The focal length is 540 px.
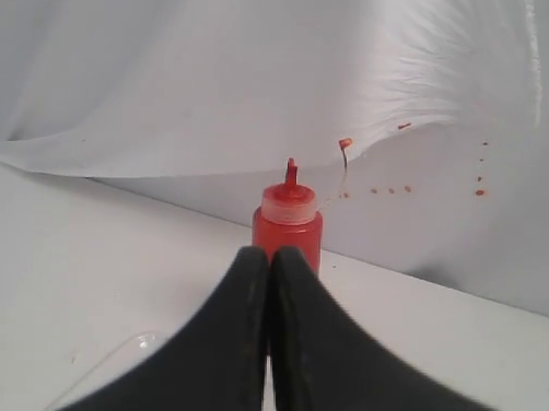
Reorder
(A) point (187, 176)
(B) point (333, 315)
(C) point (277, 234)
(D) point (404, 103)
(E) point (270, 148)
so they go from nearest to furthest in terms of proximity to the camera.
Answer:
(B) point (333, 315) → (C) point (277, 234) → (D) point (404, 103) → (E) point (270, 148) → (A) point (187, 176)

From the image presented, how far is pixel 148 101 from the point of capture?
2.472 feet

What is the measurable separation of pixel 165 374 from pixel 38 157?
0.97 meters

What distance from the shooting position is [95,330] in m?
0.60

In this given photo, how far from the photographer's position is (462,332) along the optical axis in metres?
0.64

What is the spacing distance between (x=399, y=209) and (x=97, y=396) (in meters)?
0.67

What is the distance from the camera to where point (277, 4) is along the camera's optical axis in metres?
0.60

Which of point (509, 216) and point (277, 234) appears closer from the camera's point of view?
point (277, 234)

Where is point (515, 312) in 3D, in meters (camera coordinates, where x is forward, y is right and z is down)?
(0.682, 0.293, 0.128)

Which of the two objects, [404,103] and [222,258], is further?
[222,258]

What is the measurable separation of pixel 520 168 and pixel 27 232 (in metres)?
0.66

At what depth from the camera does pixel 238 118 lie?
27.21 inches

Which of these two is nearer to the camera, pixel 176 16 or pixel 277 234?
pixel 277 234

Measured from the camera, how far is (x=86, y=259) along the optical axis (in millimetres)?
728

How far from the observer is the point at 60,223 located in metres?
0.81

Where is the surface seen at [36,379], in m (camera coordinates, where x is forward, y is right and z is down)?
(0.529, -0.227, 0.166)

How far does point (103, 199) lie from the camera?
89.9 centimetres

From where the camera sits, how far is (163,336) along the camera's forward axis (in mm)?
596

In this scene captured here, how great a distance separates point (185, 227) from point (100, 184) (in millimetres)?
228

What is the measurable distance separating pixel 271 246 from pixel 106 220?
397 millimetres

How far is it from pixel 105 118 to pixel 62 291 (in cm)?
27.7

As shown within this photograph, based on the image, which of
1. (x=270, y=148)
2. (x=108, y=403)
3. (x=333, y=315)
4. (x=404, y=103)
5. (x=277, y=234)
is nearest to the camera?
(x=108, y=403)

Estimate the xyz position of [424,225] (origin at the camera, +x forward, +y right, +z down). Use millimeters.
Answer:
(703, 193, 25)
